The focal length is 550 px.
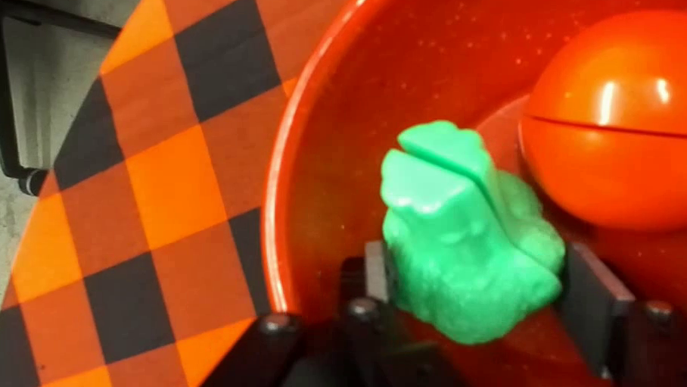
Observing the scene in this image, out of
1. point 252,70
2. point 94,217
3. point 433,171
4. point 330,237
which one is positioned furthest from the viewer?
point 94,217

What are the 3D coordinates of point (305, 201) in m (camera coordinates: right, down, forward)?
(-0.011, 0.002, 0.163)

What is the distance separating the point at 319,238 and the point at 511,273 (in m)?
0.056

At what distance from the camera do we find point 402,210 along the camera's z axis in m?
0.143

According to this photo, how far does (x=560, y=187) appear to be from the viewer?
0.141 m

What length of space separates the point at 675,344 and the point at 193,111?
19.0cm

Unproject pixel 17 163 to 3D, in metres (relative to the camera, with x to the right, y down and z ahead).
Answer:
(-0.649, -0.059, 1.142)

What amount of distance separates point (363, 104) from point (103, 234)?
14.7 cm

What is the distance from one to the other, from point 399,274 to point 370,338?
0.150ft

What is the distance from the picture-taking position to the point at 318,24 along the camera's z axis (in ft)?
0.690

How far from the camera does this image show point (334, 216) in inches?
6.75

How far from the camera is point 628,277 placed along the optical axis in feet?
0.536

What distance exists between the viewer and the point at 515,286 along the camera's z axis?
14.6 centimetres

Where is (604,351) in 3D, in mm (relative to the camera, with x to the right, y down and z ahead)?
(64, 39, 132)

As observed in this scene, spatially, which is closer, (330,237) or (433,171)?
(433,171)

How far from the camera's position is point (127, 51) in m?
0.246

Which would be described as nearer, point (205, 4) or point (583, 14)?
point (583, 14)

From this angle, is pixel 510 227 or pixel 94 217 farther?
pixel 94 217

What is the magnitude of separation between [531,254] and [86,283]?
19.9cm

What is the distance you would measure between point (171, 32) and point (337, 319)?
0.528 ft

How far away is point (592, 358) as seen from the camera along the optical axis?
138 millimetres

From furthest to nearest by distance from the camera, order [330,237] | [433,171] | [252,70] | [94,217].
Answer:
[94,217], [252,70], [330,237], [433,171]

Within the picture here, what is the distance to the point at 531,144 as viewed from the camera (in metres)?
0.146
